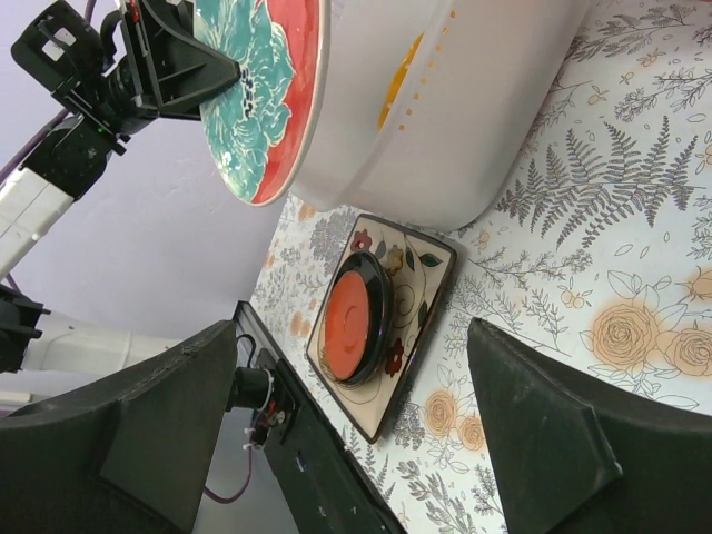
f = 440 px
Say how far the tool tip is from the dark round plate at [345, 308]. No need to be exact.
About 14in.
